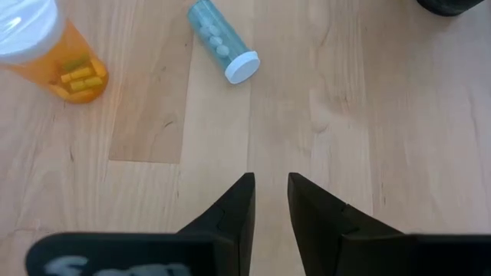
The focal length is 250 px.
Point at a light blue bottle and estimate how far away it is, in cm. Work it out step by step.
Position in the image: (239, 61)
Edge pixels: (208, 49), (235, 31)
Size in pixels = √((235 - 208)² + (49 - 31)²) = 32 px
Actual size ≈ 2.3 cm
Depth = focal length × actual size / size in pixels = 250 × 2.3 / 32 = 18.0 cm
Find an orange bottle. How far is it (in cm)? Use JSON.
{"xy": [47, 53], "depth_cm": 11.8}
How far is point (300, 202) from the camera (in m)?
0.086
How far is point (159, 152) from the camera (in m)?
0.171
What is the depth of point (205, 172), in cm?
17.1
